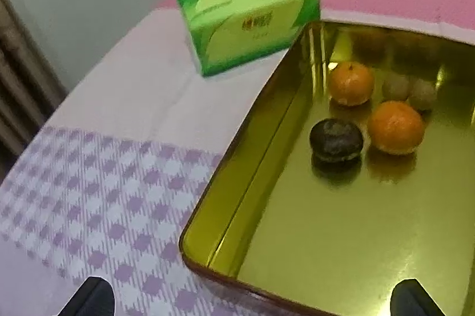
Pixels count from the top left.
From the look of it, the green tissue pack at (241,19) is 0.31 meters from the camera.
From the look of it, the large orange at (349,79) is 0.26 meters from the camera.
From the look of it, the gold tray at (311,238) is 0.22 meters from the camera.
From the look of it, the dark brown fruit at (336,141) is 0.23 meters from the camera.
